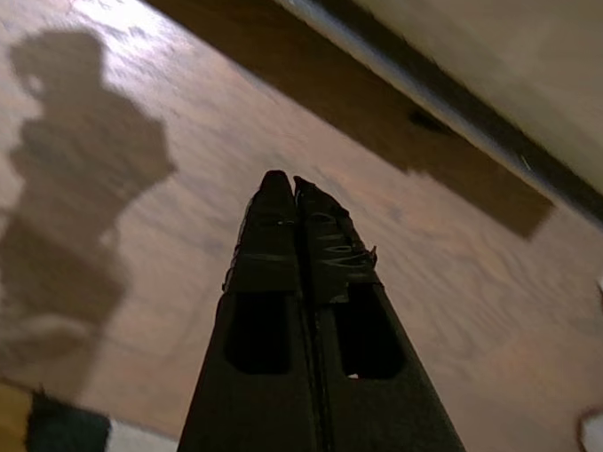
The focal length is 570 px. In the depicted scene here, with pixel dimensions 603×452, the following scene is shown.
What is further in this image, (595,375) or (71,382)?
(595,375)

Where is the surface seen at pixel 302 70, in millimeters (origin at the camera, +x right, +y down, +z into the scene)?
(-1, -147, 544)

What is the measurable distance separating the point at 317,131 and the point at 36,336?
0.344m

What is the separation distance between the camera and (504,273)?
0.695 meters

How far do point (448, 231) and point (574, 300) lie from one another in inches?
8.55

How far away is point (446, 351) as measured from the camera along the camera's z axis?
2.321ft

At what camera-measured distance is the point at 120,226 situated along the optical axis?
0.536 m

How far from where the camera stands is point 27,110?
0.484 m

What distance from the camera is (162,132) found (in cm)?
52.2

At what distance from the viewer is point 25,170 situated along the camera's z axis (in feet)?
1.624

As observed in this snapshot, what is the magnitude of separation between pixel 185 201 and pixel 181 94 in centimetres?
10.2

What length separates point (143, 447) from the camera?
61.9cm

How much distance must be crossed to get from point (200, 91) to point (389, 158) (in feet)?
0.677

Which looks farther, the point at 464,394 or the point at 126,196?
the point at 464,394

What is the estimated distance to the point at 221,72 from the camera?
0.520 meters

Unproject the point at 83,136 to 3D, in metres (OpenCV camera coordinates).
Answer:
(-0.198, -0.082, 0.502)

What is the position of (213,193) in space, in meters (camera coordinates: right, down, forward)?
(-0.087, -0.032, 0.555)

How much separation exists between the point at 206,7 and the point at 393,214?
0.931 ft

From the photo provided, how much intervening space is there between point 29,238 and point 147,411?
0.230 m

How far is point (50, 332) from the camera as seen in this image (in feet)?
1.794
